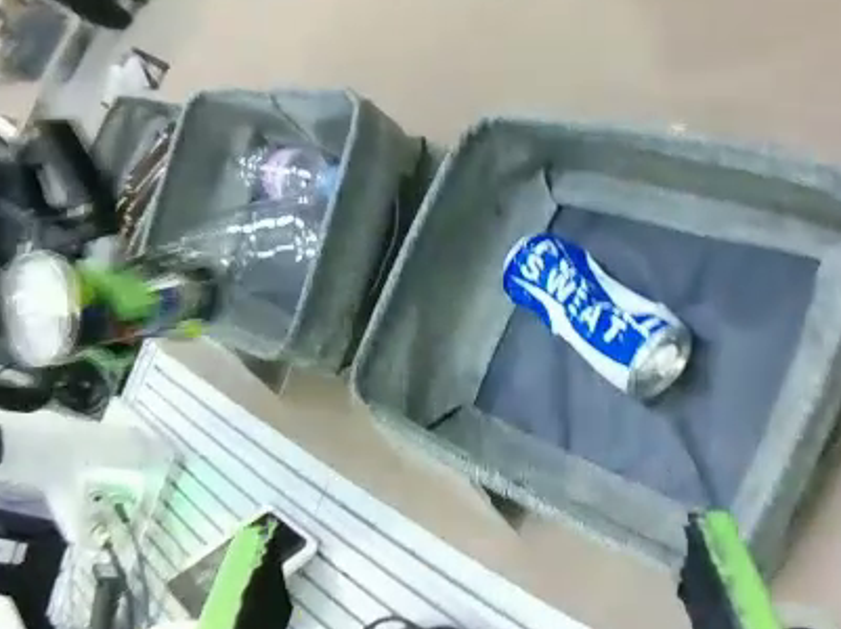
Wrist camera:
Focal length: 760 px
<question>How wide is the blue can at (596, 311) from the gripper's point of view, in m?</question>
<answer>0.049</answer>
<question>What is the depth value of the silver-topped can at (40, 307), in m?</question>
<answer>0.306</answer>
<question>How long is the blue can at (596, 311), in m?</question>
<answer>0.136</answer>
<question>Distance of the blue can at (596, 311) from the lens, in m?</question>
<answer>0.443</answer>
